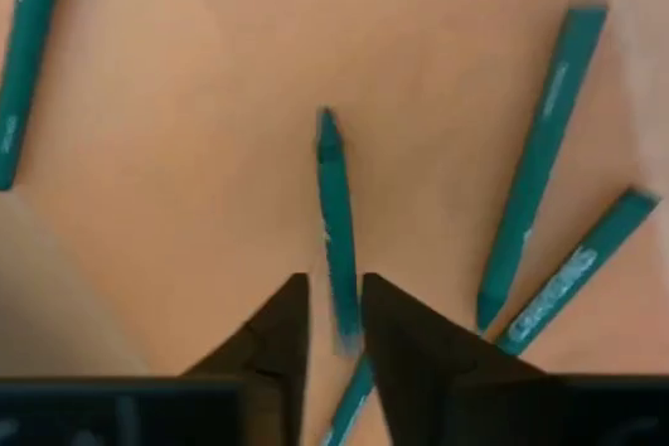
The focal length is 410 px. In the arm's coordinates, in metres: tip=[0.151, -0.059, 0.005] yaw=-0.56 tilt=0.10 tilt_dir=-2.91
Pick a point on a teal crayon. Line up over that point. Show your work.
Teal crayon: pixel (586, 18)
Spot straight below the gripper: (336, 279)
Gap right in the image ≈ 0.053 m
Gap up in the image ≈ 0.066 m
Image right, in the arm's axes = (cos(yaw), sin(yaw)) = (cos(-0.56), sin(-0.56)) = (0.847, -0.531)
Image up, in the arm's axes = (-sin(yaw), cos(yaw)) = (0.531, 0.847)
Move = gap right * image right + gap up * image up = 0.053 * (0.847, -0.531) + 0.066 * (0.531, 0.847) = (0.080, 0.028) m
Target = tip + move = (0.151, -0.059) + (0.080, 0.028) = (0.231, -0.031) m
Length of the move = sqrt(0.080^2 + 0.028^2) = 0.085 m
Lined up already (within 0.02 m)? 0.085 >= 0.02, so no
